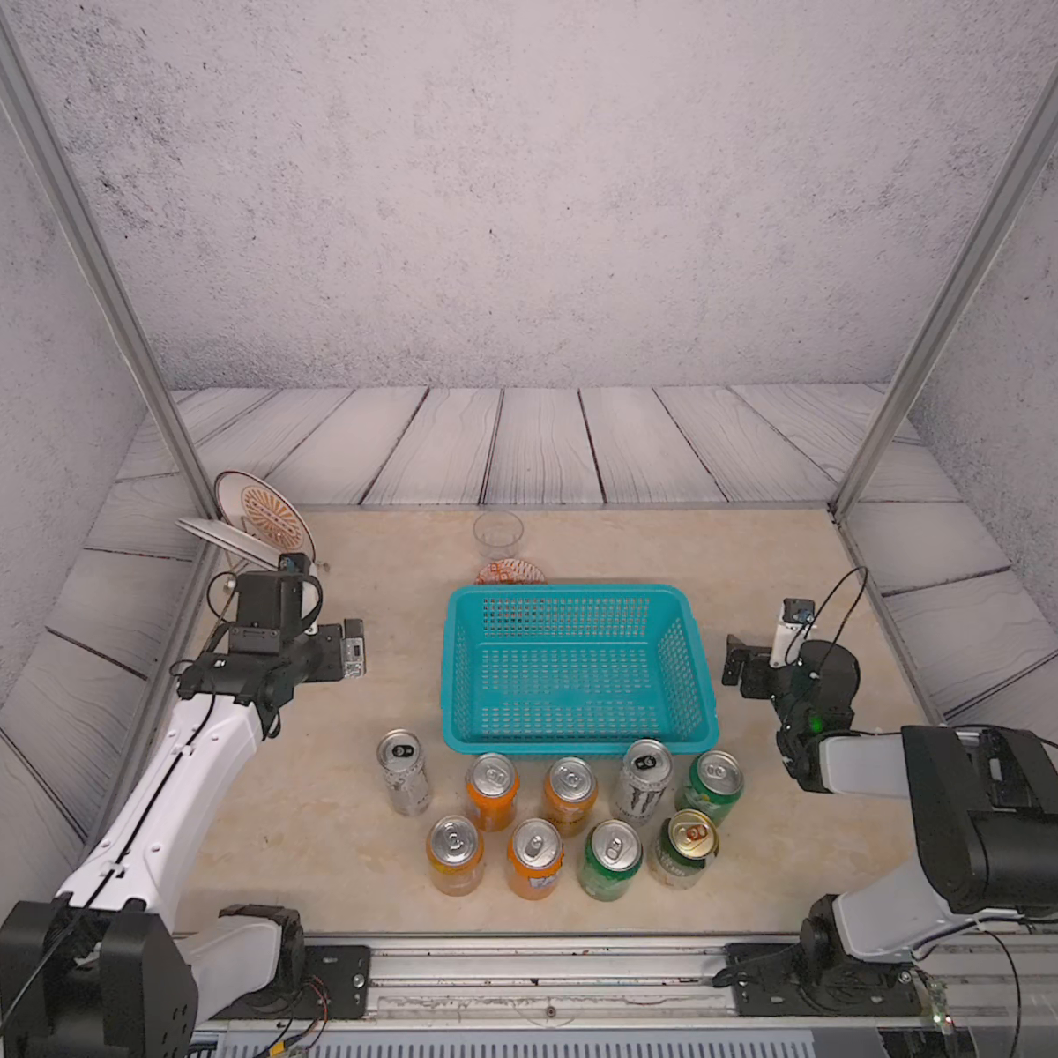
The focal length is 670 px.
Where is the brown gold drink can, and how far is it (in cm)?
(687, 841), 74.5 cm
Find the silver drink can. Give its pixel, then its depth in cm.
(403, 759), 78.0 cm
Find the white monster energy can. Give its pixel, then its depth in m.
(643, 784), 0.759 m
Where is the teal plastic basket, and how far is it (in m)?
(542, 671), 1.020 m
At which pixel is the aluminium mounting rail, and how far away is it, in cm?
(647, 980), 75.8 cm
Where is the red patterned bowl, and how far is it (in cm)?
(499, 571), 108.8 cm
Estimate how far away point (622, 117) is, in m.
0.800
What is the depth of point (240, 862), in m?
0.839
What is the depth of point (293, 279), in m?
0.944
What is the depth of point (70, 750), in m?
0.857
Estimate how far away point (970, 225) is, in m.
0.889
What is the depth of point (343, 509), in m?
1.265
